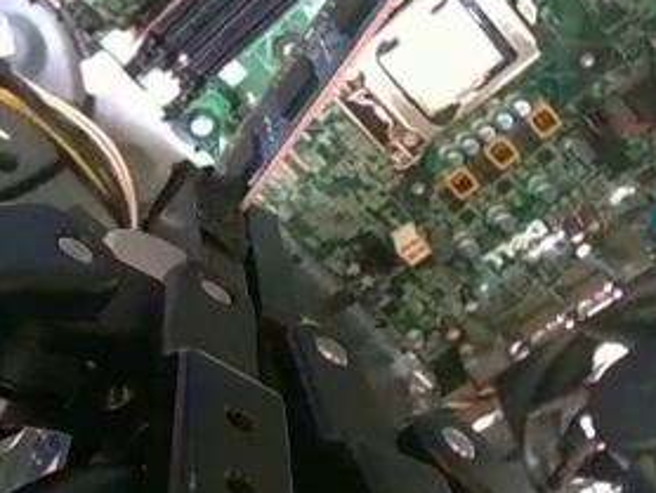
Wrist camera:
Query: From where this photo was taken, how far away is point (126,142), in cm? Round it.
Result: roughly 36 centimetres
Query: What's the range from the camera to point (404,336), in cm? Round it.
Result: roughly 41 centimetres
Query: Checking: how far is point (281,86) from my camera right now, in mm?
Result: roughly 173 millimetres
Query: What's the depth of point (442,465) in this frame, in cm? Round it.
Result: roughly 11 centimetres
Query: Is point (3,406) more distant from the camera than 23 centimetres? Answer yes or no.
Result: no
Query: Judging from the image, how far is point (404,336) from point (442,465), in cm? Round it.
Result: roughly 30 centimetres
